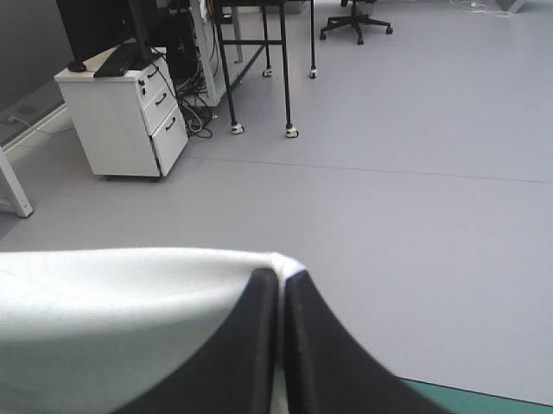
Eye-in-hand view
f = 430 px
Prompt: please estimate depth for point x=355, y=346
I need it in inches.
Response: Point x=355, y=346 sits about 3.2 inches away.

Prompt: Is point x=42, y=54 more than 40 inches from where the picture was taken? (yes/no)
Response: yes

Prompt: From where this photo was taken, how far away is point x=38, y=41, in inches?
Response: Approximately 97.7 inches.

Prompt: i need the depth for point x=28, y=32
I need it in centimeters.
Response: Roughly 241.6 centimeters from the viewpoint.

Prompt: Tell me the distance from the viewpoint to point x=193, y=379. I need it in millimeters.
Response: Roughly 68 millimeters from the viewpoint.

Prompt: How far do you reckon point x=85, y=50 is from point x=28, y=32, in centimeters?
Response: I'd say 104.3 centimeters.

